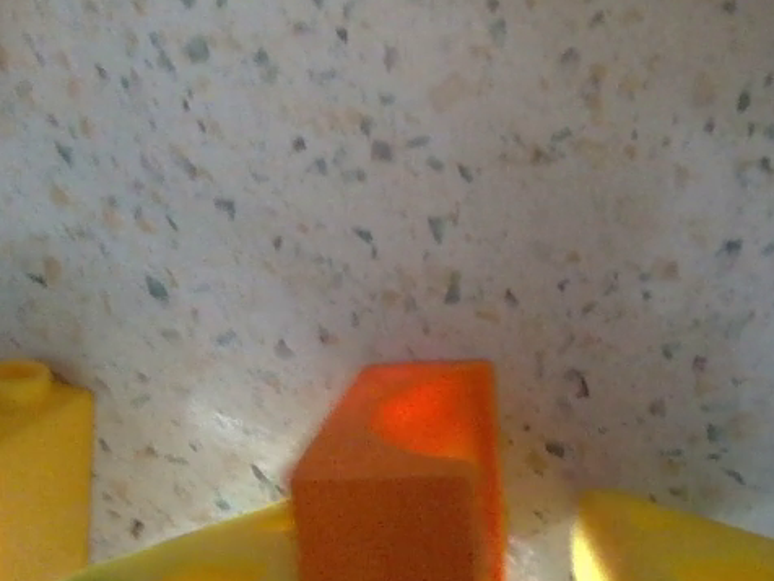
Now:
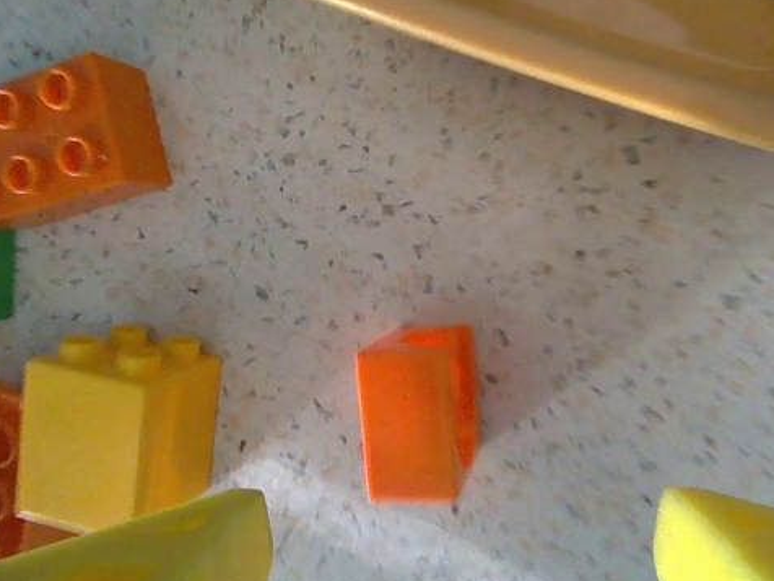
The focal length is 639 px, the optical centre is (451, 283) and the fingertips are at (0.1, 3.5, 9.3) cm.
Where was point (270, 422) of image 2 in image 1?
[181, 496]
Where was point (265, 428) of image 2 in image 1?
[174, 505]
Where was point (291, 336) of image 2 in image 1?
[212, 362]
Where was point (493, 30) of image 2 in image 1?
out of view
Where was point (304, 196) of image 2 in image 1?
[228, 119]
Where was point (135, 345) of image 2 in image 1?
out of view
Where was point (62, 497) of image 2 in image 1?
out of view
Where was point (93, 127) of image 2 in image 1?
out of view
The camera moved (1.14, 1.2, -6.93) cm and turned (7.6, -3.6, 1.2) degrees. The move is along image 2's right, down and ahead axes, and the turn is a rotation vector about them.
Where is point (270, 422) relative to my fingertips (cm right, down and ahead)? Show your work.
In image 1: (181, 496)
Lens distortion: small
With the camera's turn undone = (181, 496) rotated by (-7.6, 3.6, -1.2) degrees = (219, 594)
Parallax in y = 594 - 422 = 172 px
Pixels from centre = 594 - 283 = 311 px
Depth = (focal length * move down - pixels from centre * move ahead) / parallax = (639 * 1.2 - 311 * (-6.93)) / 172 = (766.8 - (-2155.23)) / 172 = 2922.03 / 172 = 17.0 cm
Right of the camera = (x - centre x) * depth / focal length = (270 - 451) * 17.0 / 639 = -4.8 cm
Down from the camera = (y - centre y) * depth / focal length = (422 - 283) * 17.0 / 639 = 3.7 cm
Offset = (right, down, depth) - fingertips = (-4.8, 3.7, 17.0) - (0.1, 3.5, 9.3) = (-4.9, 0.2, 7.7) cm
Between the fingers? no
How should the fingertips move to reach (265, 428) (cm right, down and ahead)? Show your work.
In image 1: (174, 505)
Lens distortion: small
With the camera's turn undone = (174, 505) rotated by (-7.6, 3.6, -1.2) degrees = (212, 604)
Parallax in y = 604 - 428 = 176 px
Pixels from centre = 604 - 283 = 321 px
Depth = (focal length * move down - pixels from centre * move ahead) / parallax = (639 * 1.2 - 321 * (-6.93)) / 176 = (766.8 - (-2224.53)) / 176 = 2991.33 / 176 = 17.0 cm
Right of the camera = (x - centre x) * depth / focal length = (265 - 451) * 17.0 / 639 = -4.9 cm
Down from the camera = (y - centre y) * depth / focal length = (428 - 283) * 17.0 / 639 = 3.9 cm
Offset = (right, down, depth) - fingertips = (-4.9, 3.9, 17.0) - (0.1, 3.5, 9.3) = (-5.0, 0.4, 7.7) cm
Between the fingers? no
